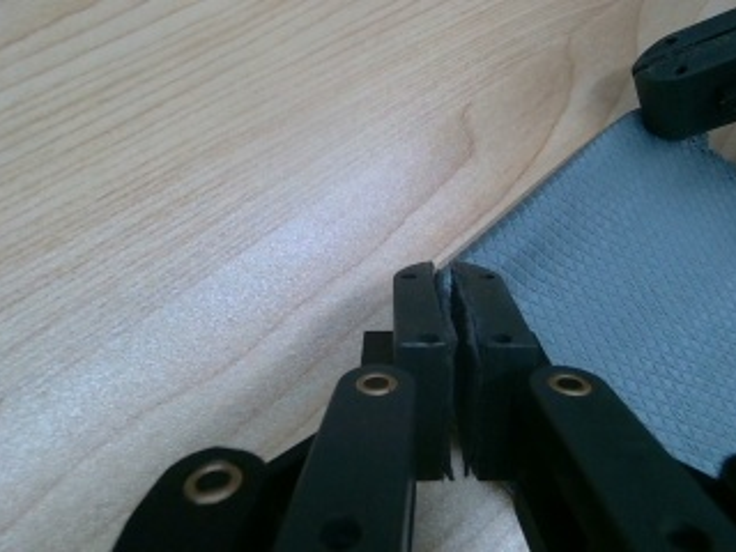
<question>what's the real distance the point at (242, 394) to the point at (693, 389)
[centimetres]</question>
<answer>About 9.2 centimetres</answer>
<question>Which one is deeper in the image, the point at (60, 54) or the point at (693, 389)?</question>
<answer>The point at (60, 54)</answer>
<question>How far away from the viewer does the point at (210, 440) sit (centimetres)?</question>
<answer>About 9.8 centimetres</answer>
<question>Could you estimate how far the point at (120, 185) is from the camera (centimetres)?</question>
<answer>About 11.9 centimetres</answer>
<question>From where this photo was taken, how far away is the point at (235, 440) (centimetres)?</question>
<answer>About 9.9 centimetres</answer>
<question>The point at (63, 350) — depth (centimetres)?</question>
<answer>About 10.2 centimetres</answer>
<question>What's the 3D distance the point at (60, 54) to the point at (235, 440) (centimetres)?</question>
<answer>About 11.0 centimetres</answer>
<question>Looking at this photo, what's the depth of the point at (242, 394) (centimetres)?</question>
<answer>About 10.3 centimetres</answer>
